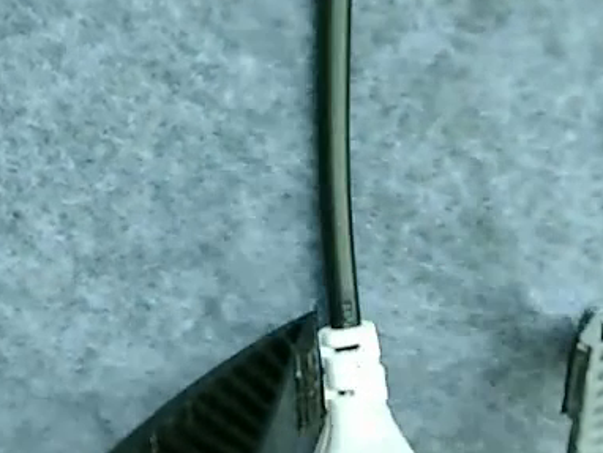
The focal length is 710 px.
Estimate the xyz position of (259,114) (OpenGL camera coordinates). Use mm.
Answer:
(-7, 18, -117)

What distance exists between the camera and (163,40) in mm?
116

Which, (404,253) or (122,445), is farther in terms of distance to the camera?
(404,253)

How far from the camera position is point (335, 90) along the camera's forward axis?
0.372 feet

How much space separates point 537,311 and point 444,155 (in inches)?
1.26

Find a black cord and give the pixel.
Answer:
(338,93)

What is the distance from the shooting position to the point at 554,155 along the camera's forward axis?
11.5 cm

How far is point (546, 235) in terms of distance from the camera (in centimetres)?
11.8

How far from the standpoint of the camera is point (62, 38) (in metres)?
0.12

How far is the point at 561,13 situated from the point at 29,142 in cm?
8.8

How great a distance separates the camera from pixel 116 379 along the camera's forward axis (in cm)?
12.8

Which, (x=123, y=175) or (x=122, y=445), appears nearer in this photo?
(x=122, y=445)

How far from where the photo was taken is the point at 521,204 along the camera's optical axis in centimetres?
11.7

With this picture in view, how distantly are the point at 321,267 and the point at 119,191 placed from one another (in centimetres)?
3.6

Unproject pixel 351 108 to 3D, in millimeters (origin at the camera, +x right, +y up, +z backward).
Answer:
(8, 19, -116)

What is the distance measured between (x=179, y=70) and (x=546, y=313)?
0.07 metres

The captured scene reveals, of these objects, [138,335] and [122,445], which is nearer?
[122,445]

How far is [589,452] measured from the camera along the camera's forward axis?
0.09 m
